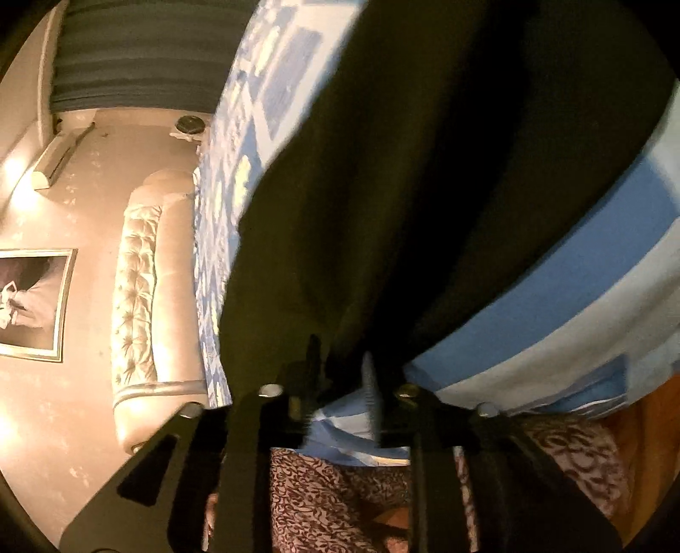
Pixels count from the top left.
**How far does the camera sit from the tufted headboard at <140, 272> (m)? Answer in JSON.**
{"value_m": 1.214}

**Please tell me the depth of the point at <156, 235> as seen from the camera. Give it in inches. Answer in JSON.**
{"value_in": 53.0}

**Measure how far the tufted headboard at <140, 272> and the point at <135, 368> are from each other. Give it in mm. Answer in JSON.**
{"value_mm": 568}

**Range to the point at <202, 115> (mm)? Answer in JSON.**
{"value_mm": 2262}

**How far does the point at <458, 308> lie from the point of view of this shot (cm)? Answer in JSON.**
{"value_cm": 9.3}

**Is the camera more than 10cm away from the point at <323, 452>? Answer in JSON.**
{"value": true}

